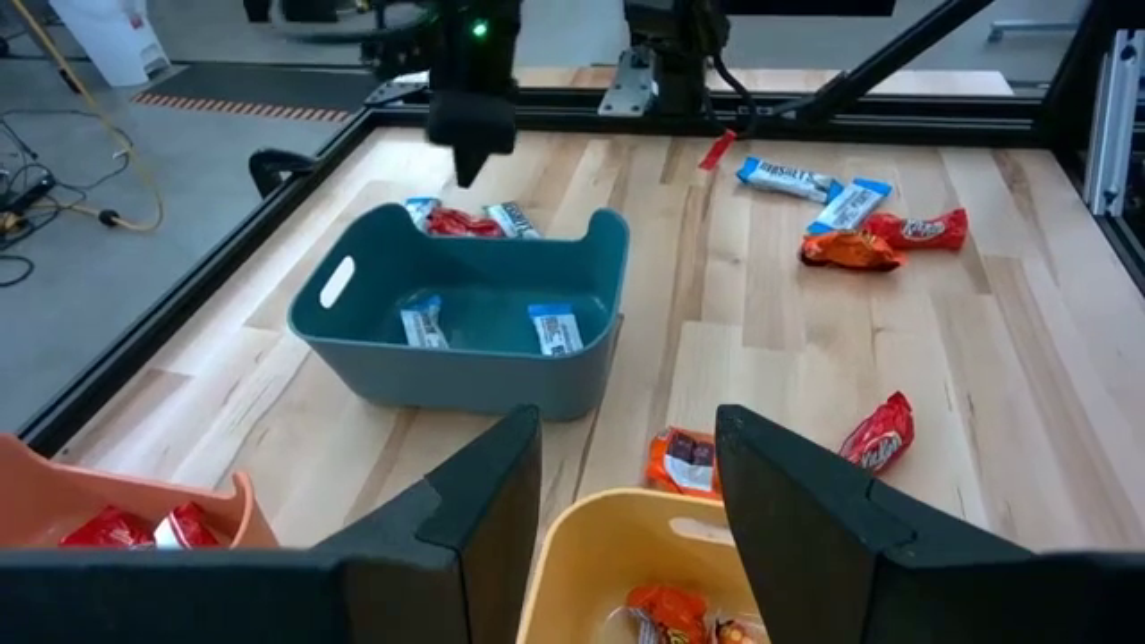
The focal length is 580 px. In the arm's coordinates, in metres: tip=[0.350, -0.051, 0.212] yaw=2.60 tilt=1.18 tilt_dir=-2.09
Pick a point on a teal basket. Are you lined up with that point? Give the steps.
Teal basket: pixel (390, 265)
Where the gripper would land, going straight down: below the picture
Offset right in the picture ≈ -0.163 m
Offset up in the picture ≈ 0.289 m
Picture right, in the arm's axes = (cos(yaw), sin(yaw)) = (cos(2.60), sin(2.60)) = (-0.857, 0.516)
Picture up, in the arm's axes = (-sin(yaw), cos(yaw)) = (-0.516, -0.857)
Move = offset right × picture right + offset up × picture up = -0.163 × (-0.857, 0.516) + 0.289 × (-0.516, -0.857) = (-0.009, -0.332) m
Target = tip + move = (0.350, -0.051) + (-0.009, -0.332) = (0.341, -0.383) m
Distance to move = √((-0.009)² + (-0.332)²) = 0.332 m
Lined up (within 0.02 m)? 0.332 ≥ 0.02, so no
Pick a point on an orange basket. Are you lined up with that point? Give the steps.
Orange basket: pixel (54, 494)
Where the gripper would land, going straight down: below the picture
Offset right in the picture ≈ -0.321 m
Offset up in the picture ≈ 0.107 m
Picture right, in the arm's axes = (cos(yaw), sin(yaw)) = (cos(2.60), sin(2.60)) = (-0.857, 0.516)
Picture up, in the arm's axes = (-sin(yaw), cos(yaw)) = (-0.516, -0.857)
Move = offset right × picture right + offset up × picture up = -0.321 × (-0.857, 0.516) + 0.107 × (-0.516, -0.857) = (0.220, -0.257) m
Target = tip + move = (0.350, -0.051) + (0.220, -0.257) = (0.570, -0.308) m
Distance to move = √(0.220² + (-0.257)²) = 0.338 m
Lined up (within 0.02 m)? 0.338 ≥ 0.02, so no
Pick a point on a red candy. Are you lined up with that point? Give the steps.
Red candy: pixel (907, 233)
Where the gripper would land, going straight down: below the picture
Offset right in the picture ≈ 0.240 m
Offset up in the picture ≈ 0.318 m
Picture right, in the arm's axes = (cos(yaw), sin(yaw)) = (cos(2.60), sin(2.60)) = (-0.857, 0.516)
Picture up, in the arm's axes = (-sin(yaw), cos(yaw)) = (-0.516, -0.857)
Move = offset right × picture right + offset up × picture up = 0.240 × (-0.857, 0.516) + 0.318 × (-0.516, -0.857) = (-0.370, -0.149) m
Target = tip + move = (0.350, -0.051) + (-0.370, -0.149) = (-0.020, -0.200) m
Distance to move = √((-0.370)² + (-0.149)²) = 0.399 m
Lined up (within 0.02 m)? 0.399 ≥ 0.02, so no
